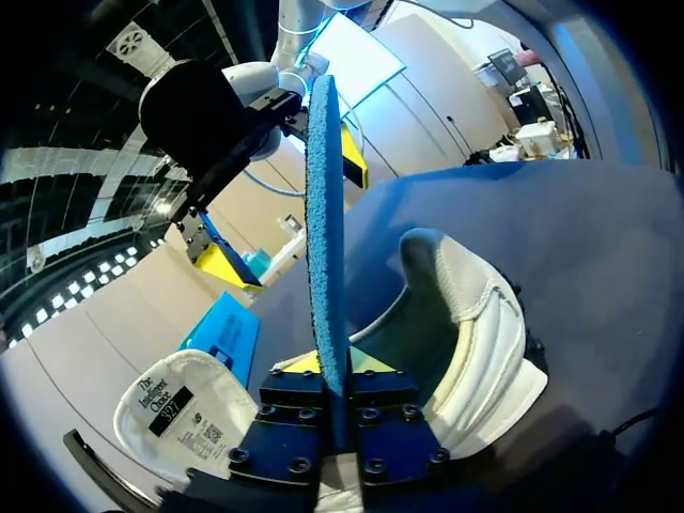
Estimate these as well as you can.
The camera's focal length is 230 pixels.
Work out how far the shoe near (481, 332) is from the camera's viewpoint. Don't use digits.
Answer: Seven centimetres.
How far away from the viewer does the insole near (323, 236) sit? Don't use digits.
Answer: Seven centimetres.
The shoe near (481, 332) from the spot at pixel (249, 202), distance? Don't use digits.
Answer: Two hundred thirty-two centimetres.
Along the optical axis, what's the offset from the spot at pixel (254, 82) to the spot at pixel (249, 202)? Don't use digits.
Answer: One hundred eighty-seven centimetres.
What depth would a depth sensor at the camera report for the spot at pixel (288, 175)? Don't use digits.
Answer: One hundred ninety-seven centimetres.
